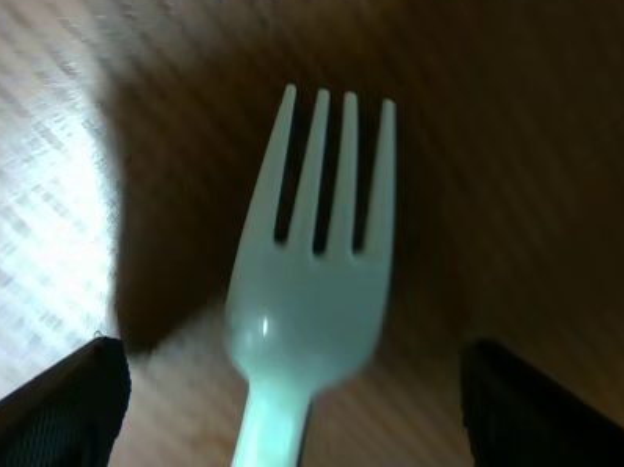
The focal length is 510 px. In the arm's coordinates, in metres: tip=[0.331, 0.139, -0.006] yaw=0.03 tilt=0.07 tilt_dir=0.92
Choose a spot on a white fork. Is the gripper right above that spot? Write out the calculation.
White fork: at (304, 300)
Spot straight below the gripper: (281, 366)
Gap right in the picture: about 0.004 m
Gap up in the picture: about 0.019 m
Picture right, in the arm's axes = (cos(yaw), sin(yaw)) = (cos(0.03), sin(0.03)) = (1.000, 0.030)
Picture up, in the arm's axes = (-sin(yaw), cos(yaw)) = (-0.030, 1.000)
Move = gap right * picture right + gap up * picture up = 0.004 * (1.000, 0.030) + 0.019 * (-0.030, 1.000) = (0.003, 0.019) m
Goal = tip + move = (0.331, 0.139) + (0.003, 0.019) = (0.334, 0.158) m
Distance to move = sqrt(0.003^2 + 0.019^2) = 0.019 m
Lined up (within 0.02 m)? 0.019 < 0.02, so yes
